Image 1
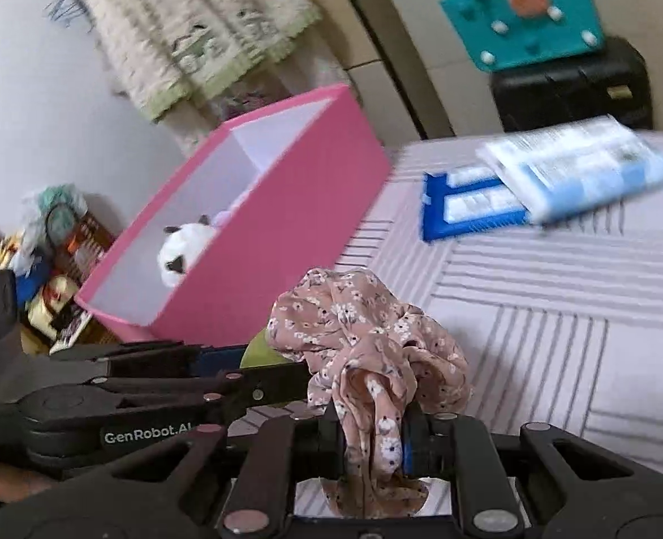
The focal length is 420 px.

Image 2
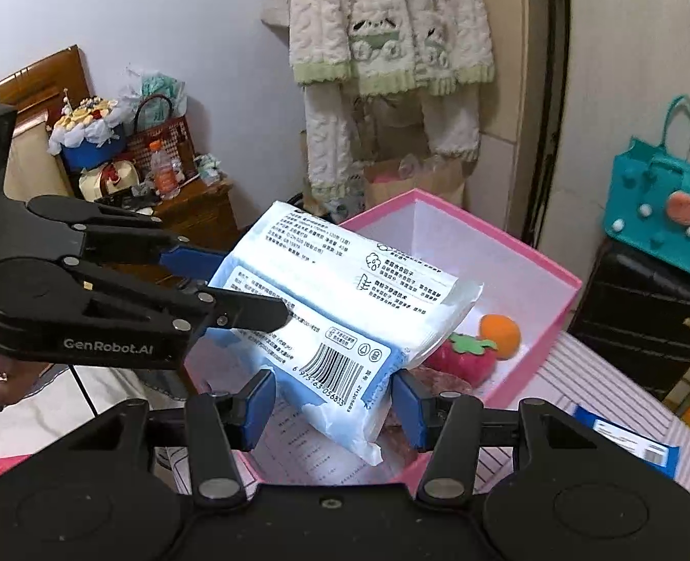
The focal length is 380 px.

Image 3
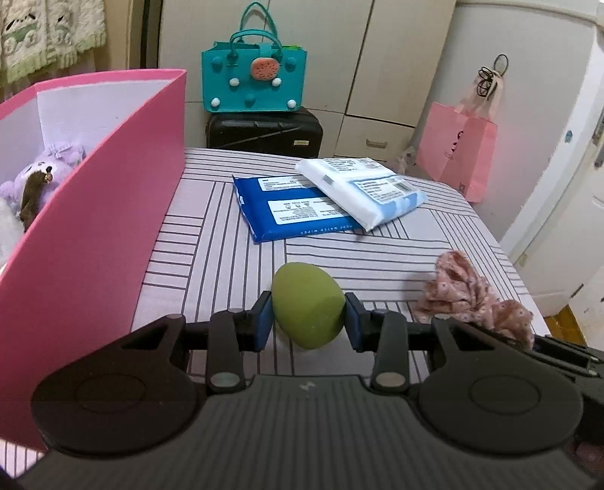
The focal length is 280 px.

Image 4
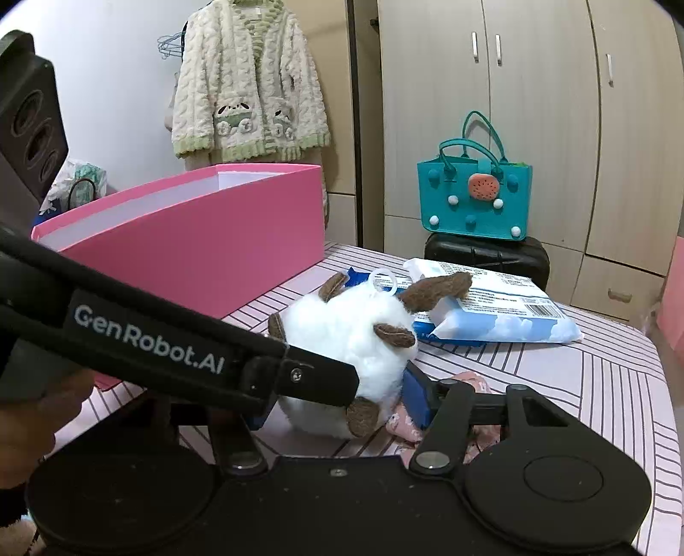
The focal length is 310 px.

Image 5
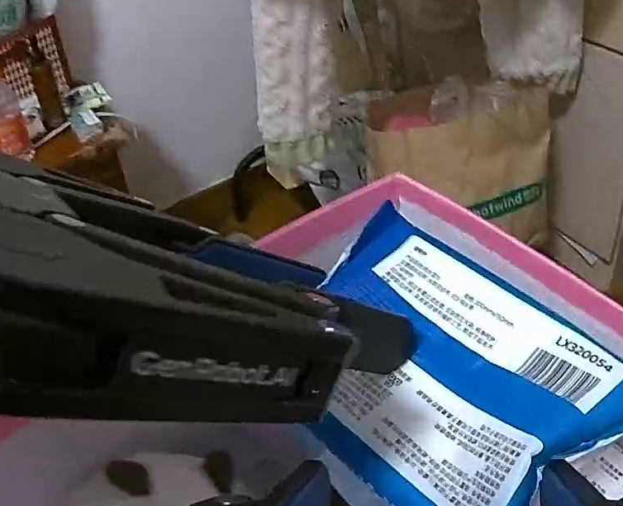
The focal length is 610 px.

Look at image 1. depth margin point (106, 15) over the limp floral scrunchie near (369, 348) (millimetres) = 646
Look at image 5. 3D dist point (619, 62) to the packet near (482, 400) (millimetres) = 1017
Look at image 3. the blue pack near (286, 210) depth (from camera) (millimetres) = 245
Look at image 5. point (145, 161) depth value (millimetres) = 1421
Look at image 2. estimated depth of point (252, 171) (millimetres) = 1482
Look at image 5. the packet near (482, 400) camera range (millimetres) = 149
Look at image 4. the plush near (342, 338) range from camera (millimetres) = 131
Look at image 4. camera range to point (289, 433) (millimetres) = 165
